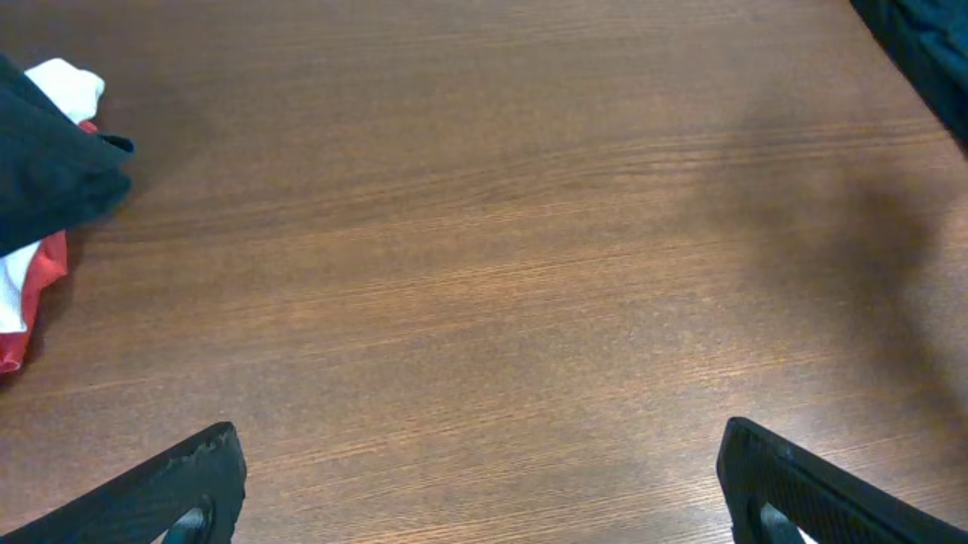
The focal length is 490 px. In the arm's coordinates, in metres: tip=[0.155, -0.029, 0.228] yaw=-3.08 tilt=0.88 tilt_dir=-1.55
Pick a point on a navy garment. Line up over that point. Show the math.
Navy garment: pixel (65, 186)
Where the gripper would land: (464, 477)
Gap right in the image ~ -0.268 m
Gap up in the image ~ 0.173 m
Image right, in the arm's axes = (cos(yaw), sin(yaw)) = (cos(-3.08), sin(-3.08)) = (-0.998, -0.062)
Image up, in the arm's axes = (-sin(yaw), cos(yaw)) = (0.062, -0.998)
Move = gap right * image right + gap up * image up = -0.268 * (-0.998, -0.062) + 0.173 * (0.062, -0.998) = (0.278, -0.156) m
New position = tip + move = (0.155, -0.029) + (0.278, -0.156) = (0.433, -0.185) m
Length of the move = sqrt(0.278**2 + (-0.156)**2) = 0.319 m
Lined up to begin with (within 0.02 m)? 0.319 >= 0.02, so no
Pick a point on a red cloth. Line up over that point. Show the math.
Red cloth: pixel (49, 265)
Where the gripper would land: (464, 477)
Gap right in the image ~ -0.294 m
Gap up in the image ~ 0.134 m
Image right, in the arm's axes = (cos(yaw), sin(yaw)) = (cos(-3.08), sin(-3.08)) = (-0.998, -0.062)
Image up, in the arm's axes = (-sin(yaw), cos(yaw)) = (0.062, -0.998)
Move = gap right * image right + gap up * image up = -0.294 * (-0.998, -0.062) + 0.134 * (0.062, -0.998) = (0.302, -0.116) m
New position = tip + move = (0.155, -0.029) + (0.302, -0.116) = (0.457, -0.145) m
Length of the move = sqrt(0.302**2 + (-0.116)**2) = 0.324 m
Lined up to begin with (within 0.02 m)? 0.324 >= 0.02, so no
